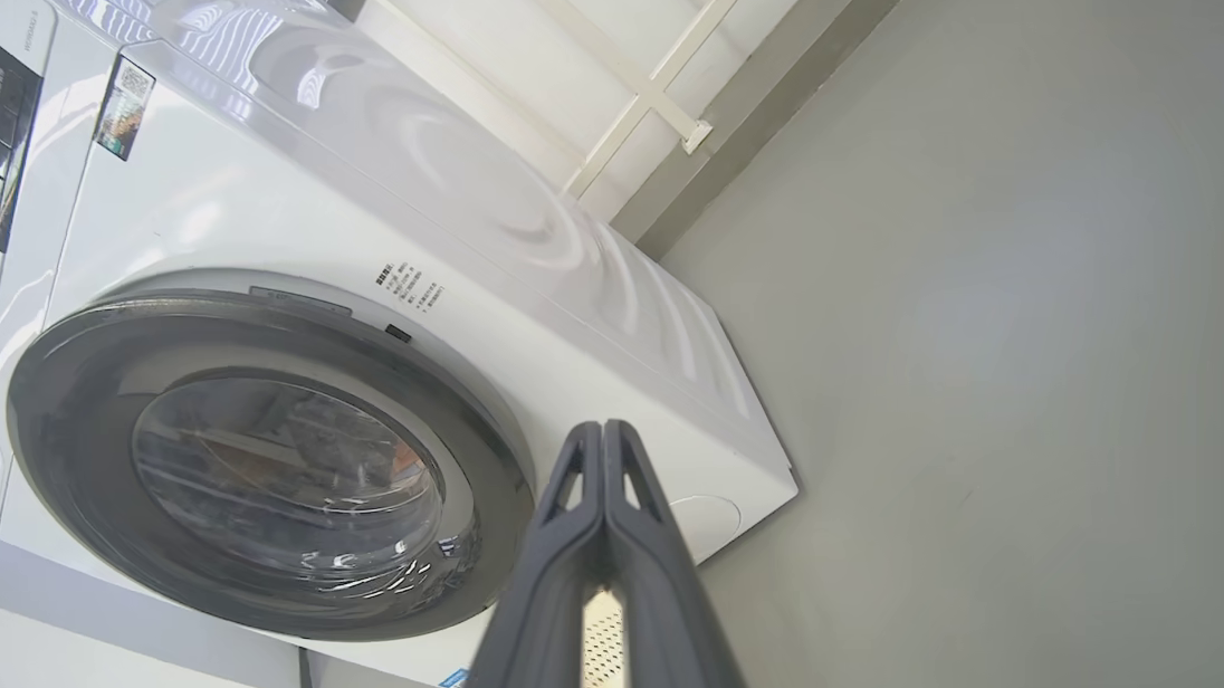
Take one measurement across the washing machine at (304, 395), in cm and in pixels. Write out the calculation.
Actual size ≈ 60.2 cm
Edge pixels: (230, 620), (412, 73)
Apparent size = √((412 − 230)² + (620 − 73)²) = 576 px
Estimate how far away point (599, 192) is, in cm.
114.8
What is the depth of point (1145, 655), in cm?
29.6
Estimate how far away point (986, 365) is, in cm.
47.0
